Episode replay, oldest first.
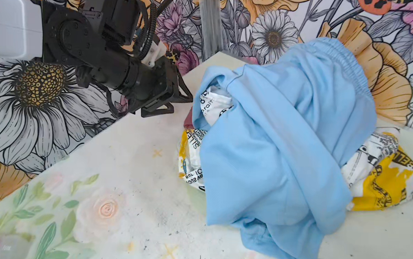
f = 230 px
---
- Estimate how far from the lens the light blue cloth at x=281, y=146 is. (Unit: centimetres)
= 28.3
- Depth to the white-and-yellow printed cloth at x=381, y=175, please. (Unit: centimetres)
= 33.2
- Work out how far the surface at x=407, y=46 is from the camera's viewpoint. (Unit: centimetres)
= 40.1
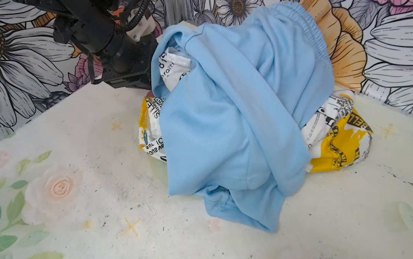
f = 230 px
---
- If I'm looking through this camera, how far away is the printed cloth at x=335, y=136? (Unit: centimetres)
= 32.4
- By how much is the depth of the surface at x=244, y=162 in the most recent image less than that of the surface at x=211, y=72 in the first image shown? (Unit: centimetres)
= 4.5
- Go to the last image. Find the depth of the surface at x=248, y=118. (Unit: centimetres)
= 27.1
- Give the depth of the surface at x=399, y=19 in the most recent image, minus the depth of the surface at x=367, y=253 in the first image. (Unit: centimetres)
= 7.4
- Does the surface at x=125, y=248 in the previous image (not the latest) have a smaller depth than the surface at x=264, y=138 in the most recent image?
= No.
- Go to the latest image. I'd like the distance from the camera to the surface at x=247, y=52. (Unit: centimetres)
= 31.4
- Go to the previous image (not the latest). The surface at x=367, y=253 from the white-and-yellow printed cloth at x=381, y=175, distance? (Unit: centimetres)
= 10.0
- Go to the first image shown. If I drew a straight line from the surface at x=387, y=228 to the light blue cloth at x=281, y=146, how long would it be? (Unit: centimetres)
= 19.4
